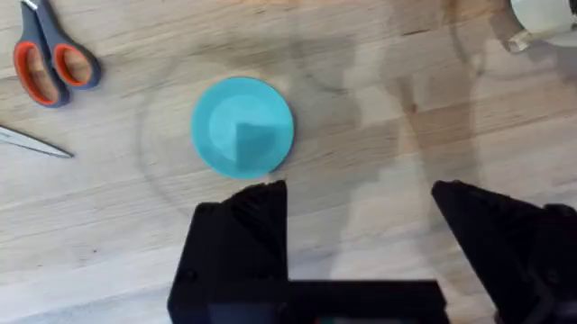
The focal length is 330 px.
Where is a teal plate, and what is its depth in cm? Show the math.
Pixel: (241, 126)
Endpoints: (191, 127), (293, 127)
Apparent span = 293 - 191 = 102 px
Actual span ≈ 11.4 cm
Depth = focal length * actual span / apparent span = 330 * 11.4 / 102 = 36.9 cm
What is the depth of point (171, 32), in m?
0.353
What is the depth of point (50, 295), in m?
0.404
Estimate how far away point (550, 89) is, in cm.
39.7
